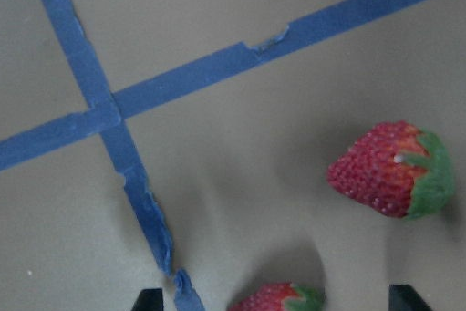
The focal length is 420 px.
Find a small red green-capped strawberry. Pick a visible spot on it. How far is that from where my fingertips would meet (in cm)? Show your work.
Where the fingertips would meet: pixel (274, 301), depth: about 16.0 cm
Small red green-capped strawberry: pixel (396, 171), depth: about 12.7 cm
Forward = object depth - fingertip depth = 12.7 - 16.0 = -3.3 cm
Right of the fingertips: about 3.4 cm
Down from the fingertips: about -5.1 cm
Total distance = sqrt(forward^2 + right^2 + down^2) = sqrt((-3.3)^2 + 3.4^2 + (-5.1)^2) = 7.0 cm
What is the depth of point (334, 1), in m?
0.146
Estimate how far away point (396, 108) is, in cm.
15.2
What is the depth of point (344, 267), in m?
0.161
